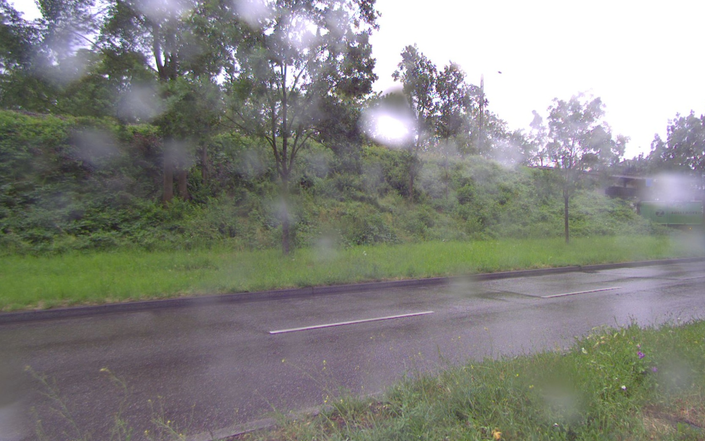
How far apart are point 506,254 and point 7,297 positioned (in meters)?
12.8

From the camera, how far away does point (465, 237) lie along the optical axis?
65.1ft

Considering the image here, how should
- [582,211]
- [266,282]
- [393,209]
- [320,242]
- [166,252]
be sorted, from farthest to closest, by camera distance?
[582,211], [393,209], [320,242], [166,252], [266,282]

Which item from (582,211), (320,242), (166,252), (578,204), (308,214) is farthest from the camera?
(578,204)

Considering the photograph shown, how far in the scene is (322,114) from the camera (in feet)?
37.6

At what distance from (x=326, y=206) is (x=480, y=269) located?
959 cm

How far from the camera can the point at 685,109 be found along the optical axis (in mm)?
27040

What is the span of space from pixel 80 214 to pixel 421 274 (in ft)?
40.7

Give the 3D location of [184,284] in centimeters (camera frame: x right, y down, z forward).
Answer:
(-352, 129, 907)

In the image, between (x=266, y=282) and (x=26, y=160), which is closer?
(x=266, y=282)

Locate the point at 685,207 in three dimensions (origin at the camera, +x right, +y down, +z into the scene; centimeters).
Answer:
(3628, -130, 4359)

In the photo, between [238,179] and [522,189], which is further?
[522,189]

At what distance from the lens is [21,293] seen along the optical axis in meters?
7.82

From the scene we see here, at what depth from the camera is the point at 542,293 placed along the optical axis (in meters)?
8.88

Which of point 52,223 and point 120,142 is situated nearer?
point 52,223

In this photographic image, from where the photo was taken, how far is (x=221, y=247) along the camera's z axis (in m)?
14.6

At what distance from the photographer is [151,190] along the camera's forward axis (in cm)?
1811

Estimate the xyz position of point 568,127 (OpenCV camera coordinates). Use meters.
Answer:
(9.86, -4.04, 18.42)

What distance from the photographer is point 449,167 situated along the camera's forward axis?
97.6ft

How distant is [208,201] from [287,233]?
610cm

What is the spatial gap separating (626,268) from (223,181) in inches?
699

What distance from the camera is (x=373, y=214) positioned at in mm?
18573

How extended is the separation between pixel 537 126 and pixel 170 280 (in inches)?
723
